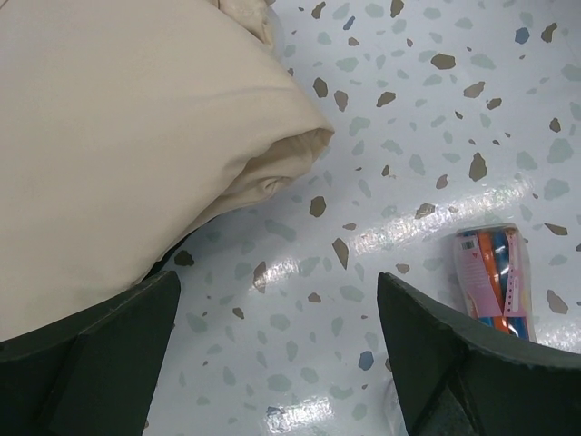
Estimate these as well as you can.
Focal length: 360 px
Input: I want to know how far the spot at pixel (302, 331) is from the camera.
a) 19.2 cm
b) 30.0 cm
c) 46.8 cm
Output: b)
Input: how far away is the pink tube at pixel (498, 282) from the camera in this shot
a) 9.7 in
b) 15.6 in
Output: a)
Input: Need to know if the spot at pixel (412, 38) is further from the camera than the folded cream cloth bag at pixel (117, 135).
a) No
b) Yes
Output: b)
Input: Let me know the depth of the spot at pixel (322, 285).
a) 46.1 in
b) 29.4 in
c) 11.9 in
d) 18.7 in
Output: c)
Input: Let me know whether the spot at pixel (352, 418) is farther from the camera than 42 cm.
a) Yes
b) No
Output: b)
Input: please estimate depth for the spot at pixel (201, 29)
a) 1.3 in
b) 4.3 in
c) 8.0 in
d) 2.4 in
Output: c)
